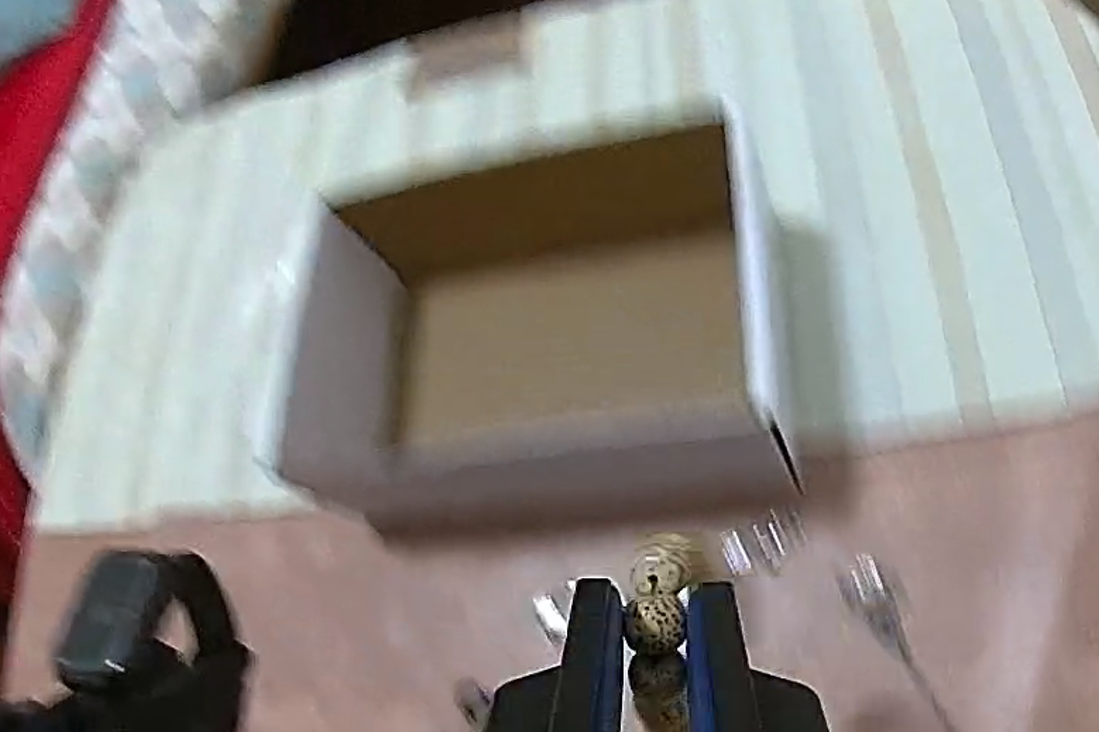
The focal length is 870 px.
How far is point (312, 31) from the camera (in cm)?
129.8
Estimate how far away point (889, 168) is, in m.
0.35
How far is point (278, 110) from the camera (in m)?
0.49
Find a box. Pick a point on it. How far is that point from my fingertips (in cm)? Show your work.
Where the fingertips would meet: at (657, 624), depth ≈ 12.9 cm
Box: at (559, 333), depth ≈ 36.0 cm
Forward = object depth − fingertip depth = 36.0 − 12.9 = 23.1 cm
Right of the fingertips ≈ -3.9 cm
Down from the fingertips ≈ -5.8 cm
Distance = √(forward² + right² + down²) = √(23.1² + (-3.9)² + (-5.8)²) = 24.1 cm
